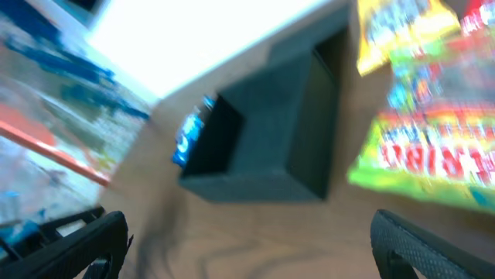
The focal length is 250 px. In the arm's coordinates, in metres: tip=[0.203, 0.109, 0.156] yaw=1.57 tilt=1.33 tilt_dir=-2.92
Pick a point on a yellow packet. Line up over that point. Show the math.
Yellow packet: at (401, 23)
Where the gripper would land: below the image
Gap right in the image: about 0.133 m
Gap up in the image: about 0.284 m
Image right, in the arm's axes = (cos(yaw), sin(yaw)) = (cos(1.57), sin(1.57)) = (0.001, 1.000)
Image up, in the arm's axes = (-sin(yaw), cos(yaw)) = (-1.000, 0.001)
Move = gap right * image right + gap up * image up = 0.133 * (0.001, 1.000) + 0.284 * (-1.000, 0.001) = (-0.284, 0.133) m
Goal = tip + move = (0.203, 0.109) + (-0.284, 0.133) = (-0.081, 0.242) m
Distance to move = sqrt((-0.284)^2 + 0.133^2) = 0.314 m
Lined up already (within 0.02 m)? 0.314 >= 0.02, so no
